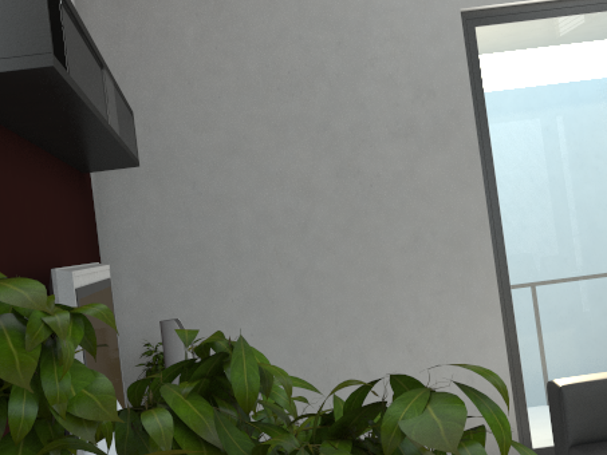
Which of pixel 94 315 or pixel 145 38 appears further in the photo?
pixel 145 38

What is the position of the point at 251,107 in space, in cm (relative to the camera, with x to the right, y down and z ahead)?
(-30, -69, 685)

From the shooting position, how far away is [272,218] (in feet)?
22.5

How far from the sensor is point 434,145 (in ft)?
22.7

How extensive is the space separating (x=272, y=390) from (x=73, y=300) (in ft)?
8.83

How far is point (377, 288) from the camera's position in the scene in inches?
271

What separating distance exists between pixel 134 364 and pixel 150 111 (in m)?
1.45

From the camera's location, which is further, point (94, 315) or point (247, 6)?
point (247, 6)

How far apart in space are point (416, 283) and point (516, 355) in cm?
75

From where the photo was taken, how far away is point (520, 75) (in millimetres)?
7082

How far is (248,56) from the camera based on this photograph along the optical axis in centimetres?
685

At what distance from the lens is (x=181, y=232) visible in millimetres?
6804

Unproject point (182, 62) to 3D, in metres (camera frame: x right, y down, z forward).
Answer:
(-0.70, -0.96, 6.82)

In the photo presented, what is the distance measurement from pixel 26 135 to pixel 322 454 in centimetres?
355

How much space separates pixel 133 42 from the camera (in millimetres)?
6799

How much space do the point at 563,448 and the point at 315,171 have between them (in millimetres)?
2148

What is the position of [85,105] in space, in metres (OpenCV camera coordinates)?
(-0.67, -0.37, 3.59)

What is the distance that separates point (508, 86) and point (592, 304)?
1377 mm

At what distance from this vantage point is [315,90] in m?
6.88

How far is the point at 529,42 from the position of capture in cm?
709
